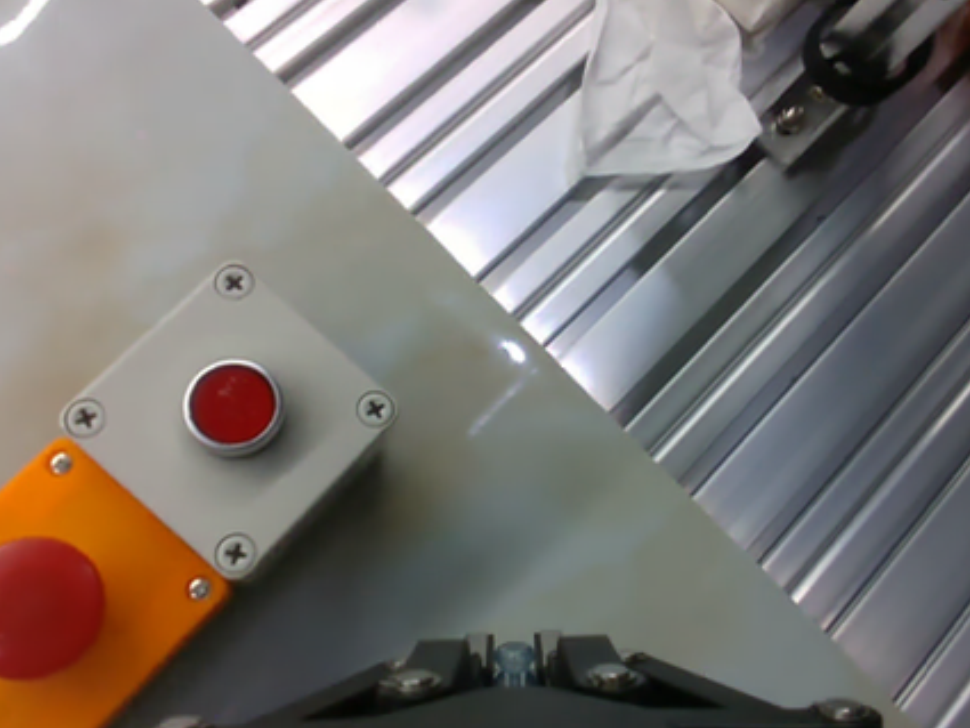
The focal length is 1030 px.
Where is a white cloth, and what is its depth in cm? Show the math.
Location: (669, 122)
Opposite edges: (585, 70), (740, 70)
Size in the image = 740 - 585 = 155 px
True size: about 6.9 cm
Distance from the camera = focal length * true size / size in the image = 1030 * 6.9 / 155 = 45.9 cm
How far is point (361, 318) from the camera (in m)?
0.410
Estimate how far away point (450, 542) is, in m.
0.397
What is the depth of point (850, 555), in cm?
43.0
